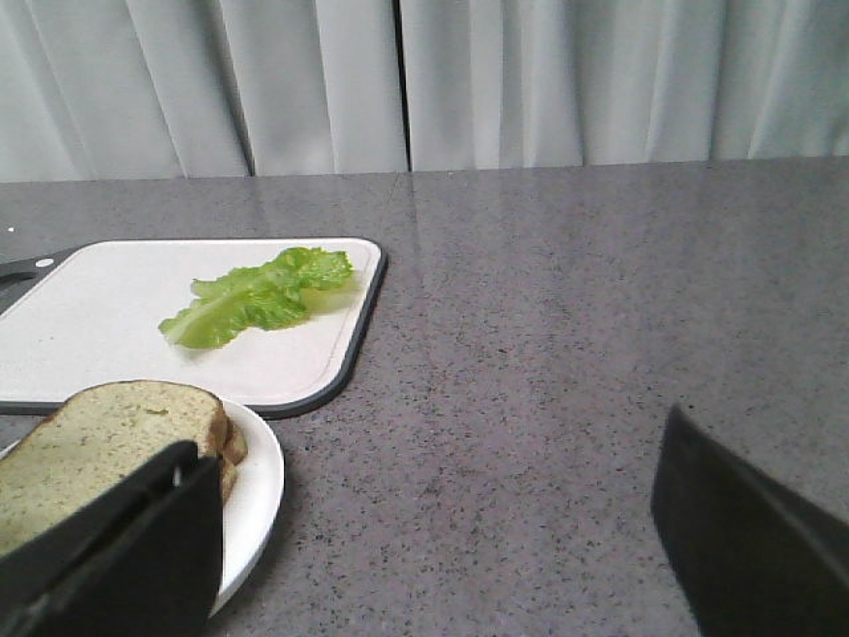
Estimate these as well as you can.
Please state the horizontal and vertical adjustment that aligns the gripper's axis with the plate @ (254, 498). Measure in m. left: 0.094 m; down: 0.151 m
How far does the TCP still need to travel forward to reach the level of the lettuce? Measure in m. 0.380 m
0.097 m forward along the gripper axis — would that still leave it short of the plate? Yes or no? yes
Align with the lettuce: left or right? left
